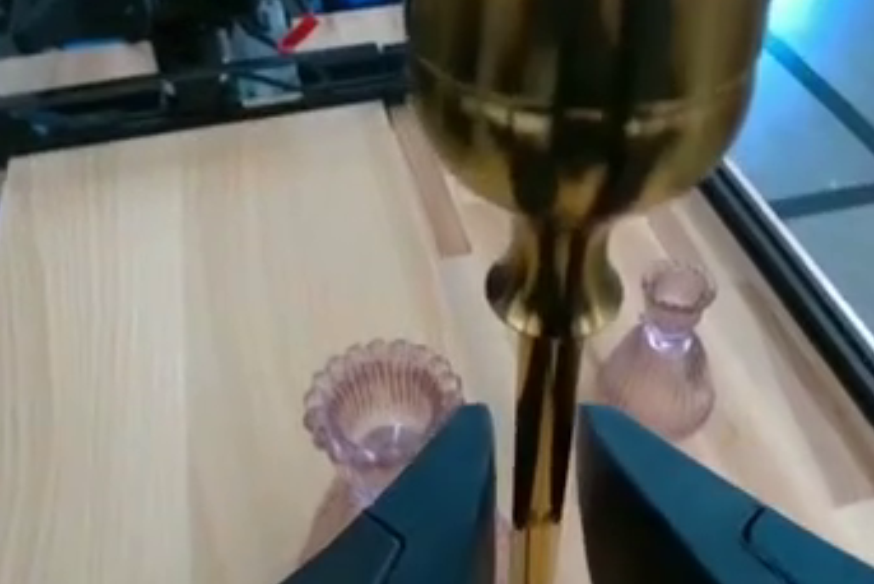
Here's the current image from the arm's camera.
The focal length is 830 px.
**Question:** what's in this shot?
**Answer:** A gripper's dark blue-green fingers are around the stem of a shiny gold goblet-like object, with pinkish-purple ribbed glass vases on a pale wooden surface behind it.

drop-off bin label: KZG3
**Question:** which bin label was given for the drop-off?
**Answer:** The drop-off bin label is KZG3.

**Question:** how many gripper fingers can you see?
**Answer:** Two gripper fingers are visible.

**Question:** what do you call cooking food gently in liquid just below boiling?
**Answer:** Simmering

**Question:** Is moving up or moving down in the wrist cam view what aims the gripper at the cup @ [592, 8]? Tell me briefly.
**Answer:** Seen from the hand camera, aiming at the cup @ [592, 8] calls for a shift up.

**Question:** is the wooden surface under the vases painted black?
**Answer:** No, it's a pale, natural wood color.

